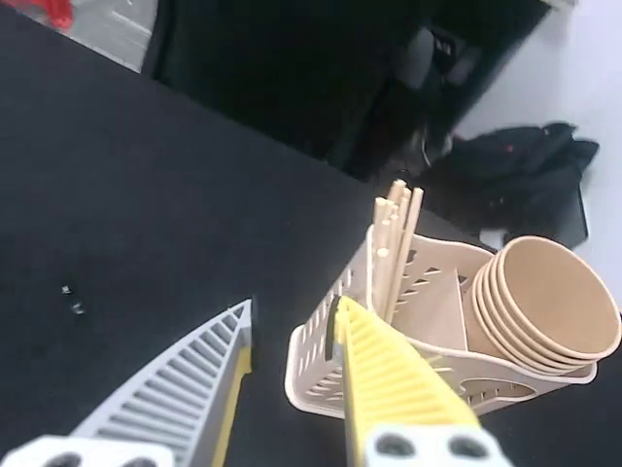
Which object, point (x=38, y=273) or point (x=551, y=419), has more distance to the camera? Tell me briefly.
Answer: Point (x=551, y=419) sits farther back.
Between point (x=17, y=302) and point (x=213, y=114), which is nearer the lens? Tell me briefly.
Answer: The closer one is point (x=17, y=302).
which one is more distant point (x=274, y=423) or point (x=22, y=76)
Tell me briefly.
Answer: The more distant is point (x=22, y=76).
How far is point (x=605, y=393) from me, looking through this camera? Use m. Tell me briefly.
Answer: The camera is 0.444 metres from point (x=605, y=393).
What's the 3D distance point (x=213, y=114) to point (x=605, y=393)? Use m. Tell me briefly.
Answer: That's roughly 0.505 metres.
